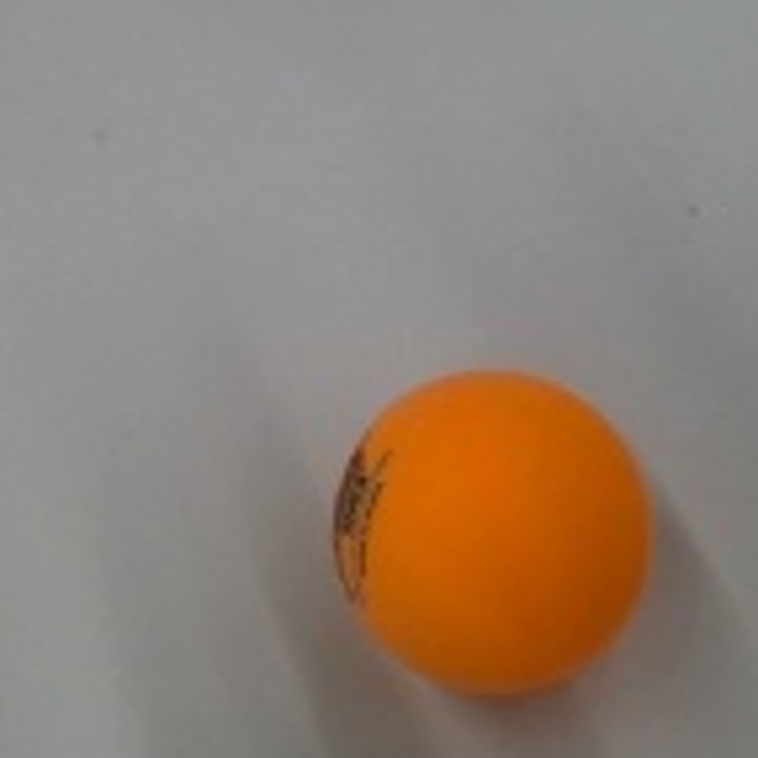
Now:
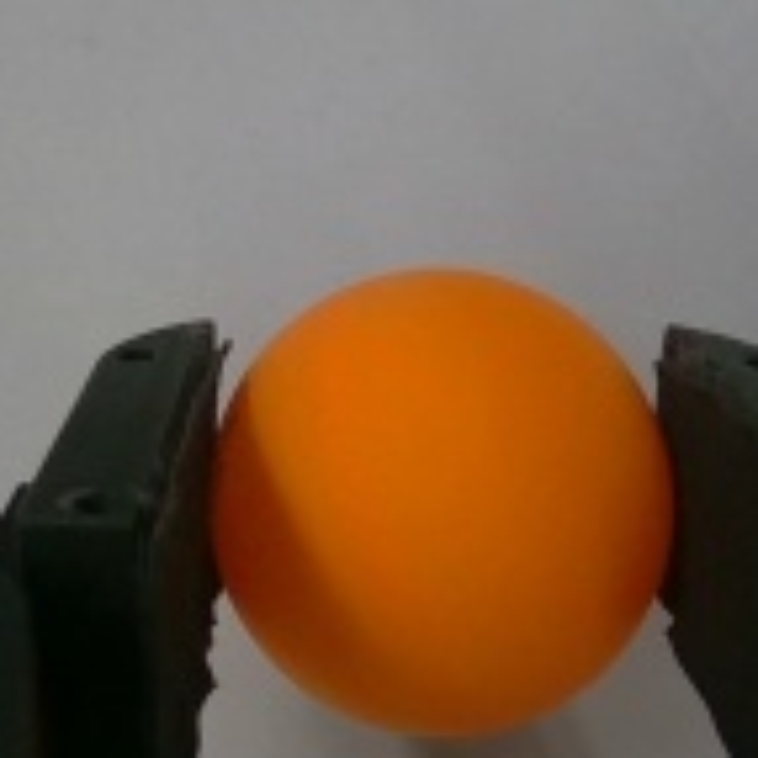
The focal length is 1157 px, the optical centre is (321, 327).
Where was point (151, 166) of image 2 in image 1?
[154, 246]
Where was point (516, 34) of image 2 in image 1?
[469, 131]
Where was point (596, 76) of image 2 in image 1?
[537, 166]
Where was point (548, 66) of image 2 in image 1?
[496, 157]
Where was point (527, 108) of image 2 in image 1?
[479, 193]
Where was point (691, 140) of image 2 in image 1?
[620, 219]
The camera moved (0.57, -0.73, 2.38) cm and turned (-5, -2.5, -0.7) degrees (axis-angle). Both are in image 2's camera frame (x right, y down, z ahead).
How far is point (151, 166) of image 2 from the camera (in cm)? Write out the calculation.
In image 1: (154, 246)
Lens distortion: small
Corrected for the turn = (154, 246) rotated by (5, 2.5, 0.7) degrees = (205, 143)
Disparity in x = 205 − 151 = 54 px
Pixels from centre = 205 − 321 = -116 px
Depth = (focal length × move right − pixels from centre × move ahead) ÷ disparity = (1157 × 0.57 − (-116) × 2.38) ÷ 54 = (659.49 − (-276.08)) ÷ 54 = 935.57 ÷ 54 = 17.3 cm
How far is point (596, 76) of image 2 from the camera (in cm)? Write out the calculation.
In image 1: (537, 166)
Lens distortion: small
Corrected for the turn = (537, 166) rotated by (5, 2.5, 0.7) degrees = (596, 63)
Disparity in y = 63 − 76 = -13 px
Pixels from centre = 63 − 327 = -264 px
Depth = (focal length × move down − pixels from centre × move ahead) ÷ disparity = (1157 × (-0.73) − (-264) × 2.38) ÷ (-13) = (-844.61 − (-628.32)) ÷ (-13) = -216.29 ÷ (-13) = 16.6 cm
